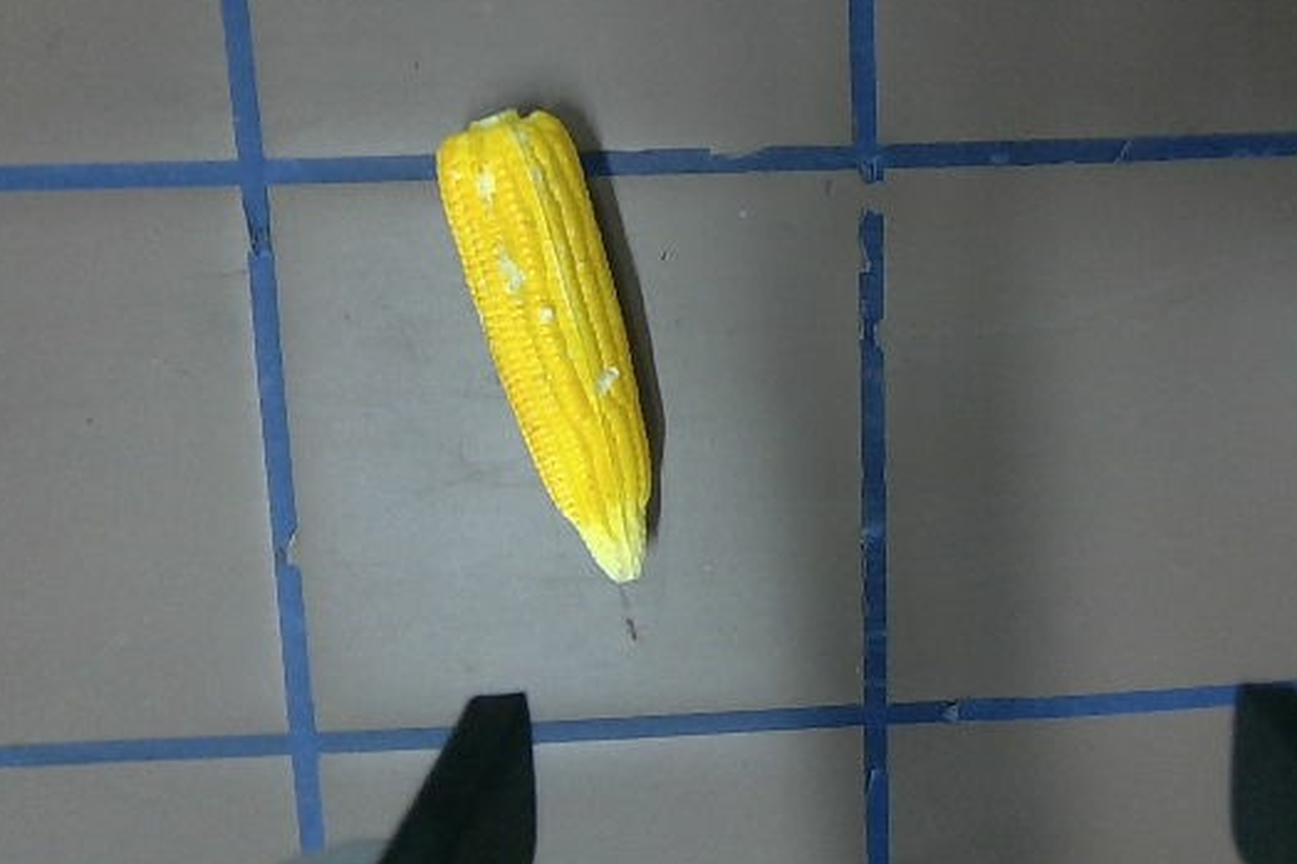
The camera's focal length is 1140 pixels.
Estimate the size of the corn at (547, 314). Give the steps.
True size ~ 18.9 cm
Opposite edges: (491, 116), (624, 580)
Size in pixels = sqrt((624 - 491)**2 + (580 - 116)**2) = 483 px
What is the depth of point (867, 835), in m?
0.504
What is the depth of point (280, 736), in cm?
48.1
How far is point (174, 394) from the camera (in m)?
0.454
